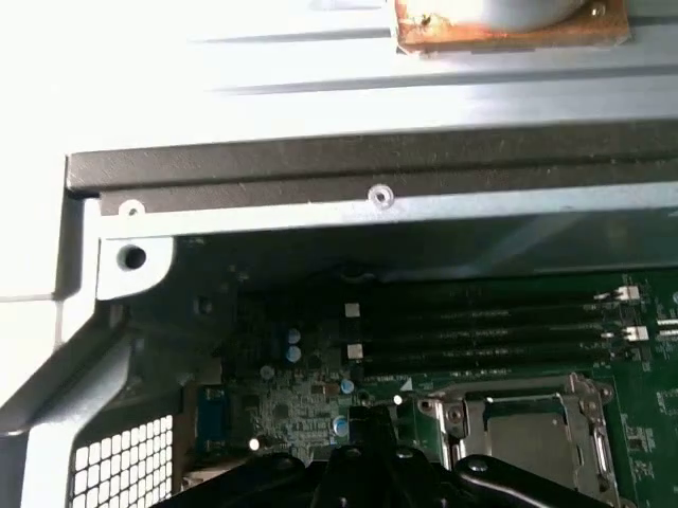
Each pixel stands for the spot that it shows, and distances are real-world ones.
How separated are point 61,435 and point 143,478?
7.7 centimetres

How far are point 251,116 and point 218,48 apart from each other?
59 millimetres

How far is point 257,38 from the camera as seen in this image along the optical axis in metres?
0.288

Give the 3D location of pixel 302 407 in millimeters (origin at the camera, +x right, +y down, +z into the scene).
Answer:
(-19, 77, 217)

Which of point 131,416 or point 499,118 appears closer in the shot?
point 131,416

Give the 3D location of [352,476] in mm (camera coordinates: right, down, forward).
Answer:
(3, 50, 95)

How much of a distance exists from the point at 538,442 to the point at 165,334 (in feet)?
0.605

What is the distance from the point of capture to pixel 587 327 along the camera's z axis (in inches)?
8.75

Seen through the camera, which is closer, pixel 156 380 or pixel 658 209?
pixel 658 209

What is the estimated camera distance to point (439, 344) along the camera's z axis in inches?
8.76

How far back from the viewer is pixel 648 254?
0.204m

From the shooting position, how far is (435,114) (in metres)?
0.274

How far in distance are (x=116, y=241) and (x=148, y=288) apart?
1.2cm

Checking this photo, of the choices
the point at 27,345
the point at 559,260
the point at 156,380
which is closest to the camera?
the point at 27,345

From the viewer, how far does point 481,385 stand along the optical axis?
8.56 inches

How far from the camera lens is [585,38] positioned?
0.281 metres

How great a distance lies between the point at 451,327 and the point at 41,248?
19.0cm

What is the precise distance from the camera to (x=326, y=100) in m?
0.277

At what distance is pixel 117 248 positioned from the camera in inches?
3.32

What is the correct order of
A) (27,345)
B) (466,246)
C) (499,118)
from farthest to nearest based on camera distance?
1. (499,118)
2. (466,246)
3. (27,345)

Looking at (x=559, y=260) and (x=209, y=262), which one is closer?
(x=209, y=262)

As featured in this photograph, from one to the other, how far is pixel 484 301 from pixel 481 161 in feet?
0.517

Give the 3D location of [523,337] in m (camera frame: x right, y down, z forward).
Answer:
(0.098, 0.042, 0.223)
